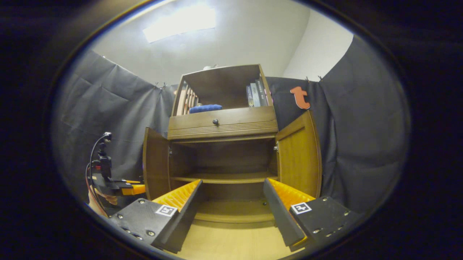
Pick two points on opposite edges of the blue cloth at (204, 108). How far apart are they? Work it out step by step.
True size ≈ 18.0 cm
Endpoints: (189, 110), (222, 106)
Size in pixels = √((222 − 189)² + (110 − 106)²) = 33 px
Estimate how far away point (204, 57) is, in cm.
158.5
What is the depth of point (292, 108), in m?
0.916
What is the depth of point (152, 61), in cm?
133.3
